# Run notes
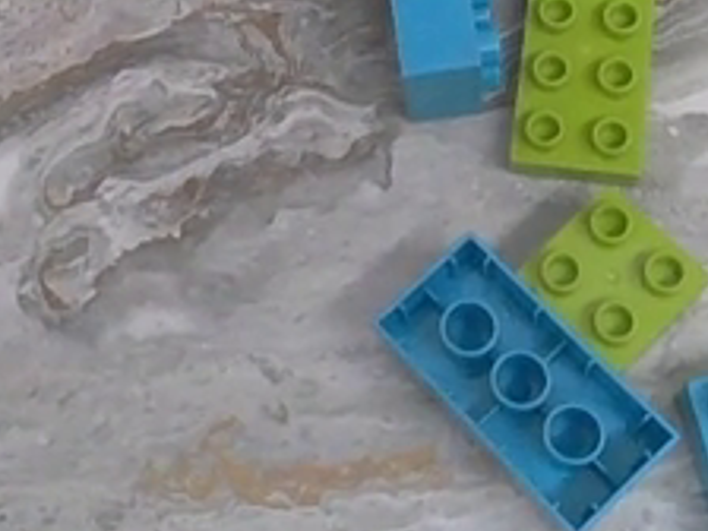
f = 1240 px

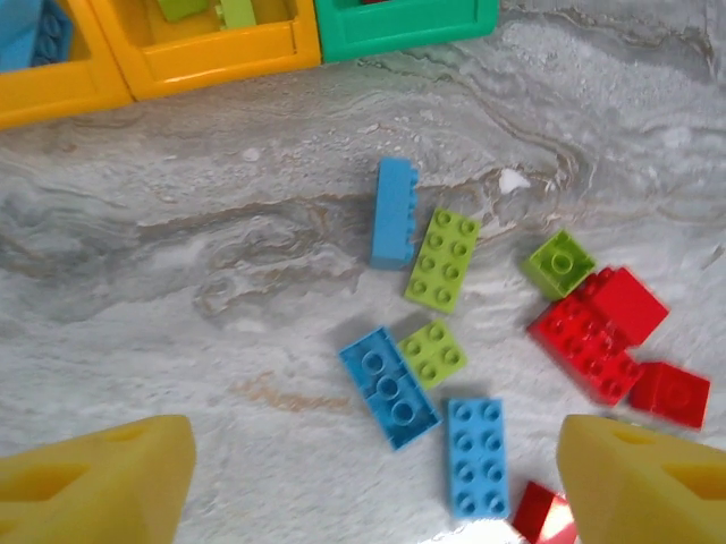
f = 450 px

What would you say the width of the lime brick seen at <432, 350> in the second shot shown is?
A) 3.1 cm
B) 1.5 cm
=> A
